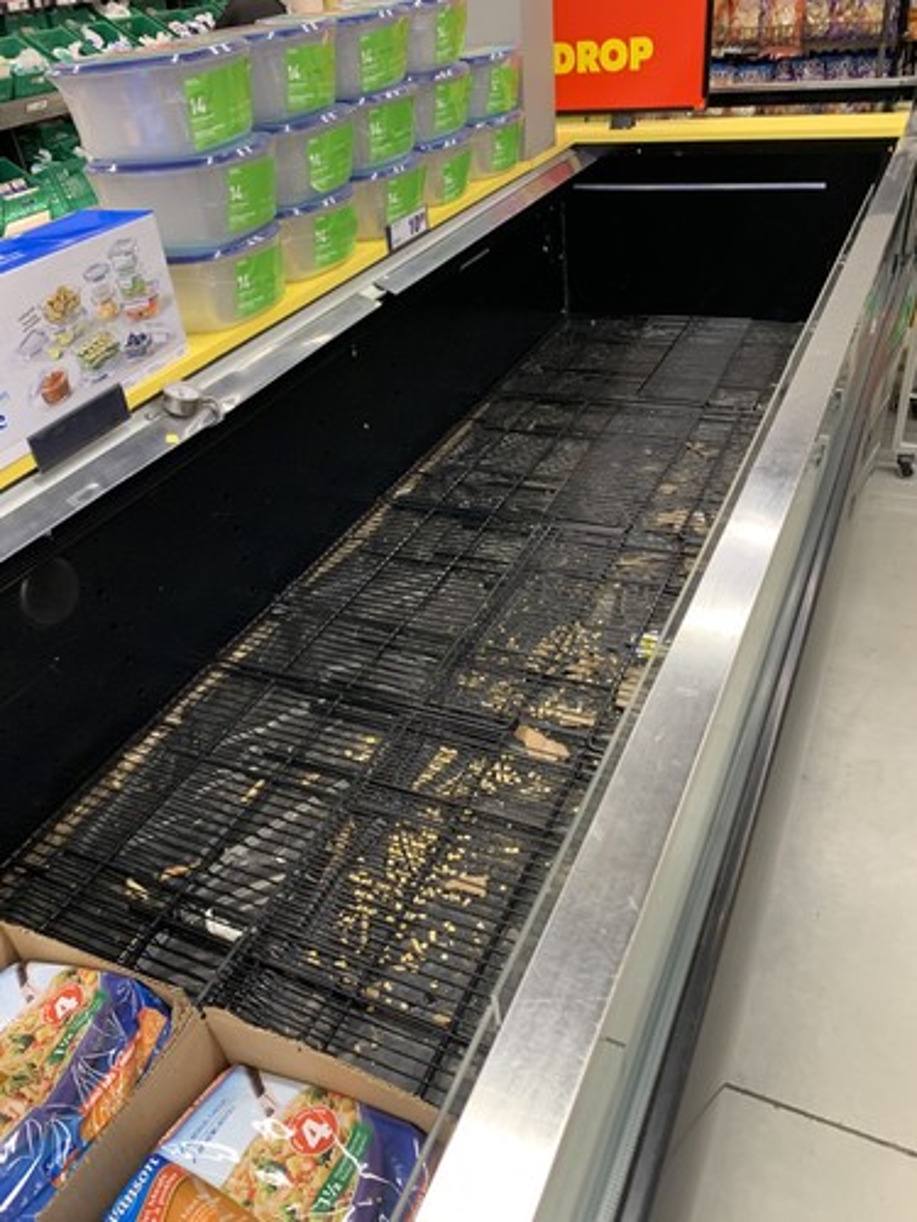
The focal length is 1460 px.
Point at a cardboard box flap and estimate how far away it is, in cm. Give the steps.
Location: (311, 1069)
Endpoints: (206, 1022), (436, 1118)
Size in the image = sqrt((436 - 206)^2 + (1118 - 1022)^2) = 249 px
Actual size ≈ 24.9 cm
Depth = focal length * actual size / size in the image = 1460 * 24.9 / 249 = 146.0 cm
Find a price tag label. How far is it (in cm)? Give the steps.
Location: (79, 428)
Endpoints: (35, 458), (125, 399)
Size in the image = sqrt((125 - 35)^2 + (458 - 399)^2) = 108 px
Actual size ≈ 12.3 cm
Depth = focal length * actual size / size in the image = 1460 * 12.3 / 108 = 166.3 cm
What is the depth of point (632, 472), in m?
2.433
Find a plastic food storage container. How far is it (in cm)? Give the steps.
Location: (160, 101)
Endpoints: (69, 108), (250, 91)
Size in the image = sqrt((250 - 69)^2 + (108 - 91)^2) = 182 px
Actual size ≈ 22.6 cm
Depth = focal length * actual size / size in the image = 1460 * 22.6 / 182 = 181.3 cm
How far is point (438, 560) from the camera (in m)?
2.256
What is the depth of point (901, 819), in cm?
236.5
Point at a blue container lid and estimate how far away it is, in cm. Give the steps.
Location: (150, 57)
Endpoints: (45, 74), (245, 45)
Size in the image = sqrt((245 - 45)^2 + (74 - 45)^2) = 202 px
Actual size ≈ 24.6 cm
Depth = focal length * actual size / size in the image = 1460 * 24.6 / 202 = 177.8 cm
